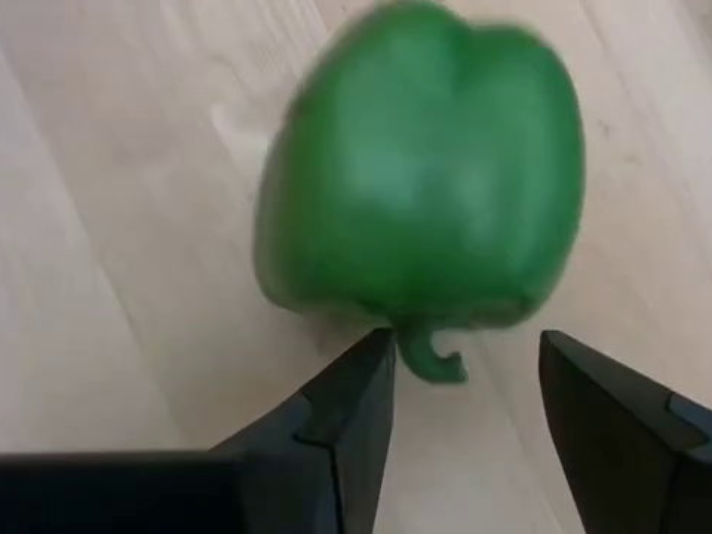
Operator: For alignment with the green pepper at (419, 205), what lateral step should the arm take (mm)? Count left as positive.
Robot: 12
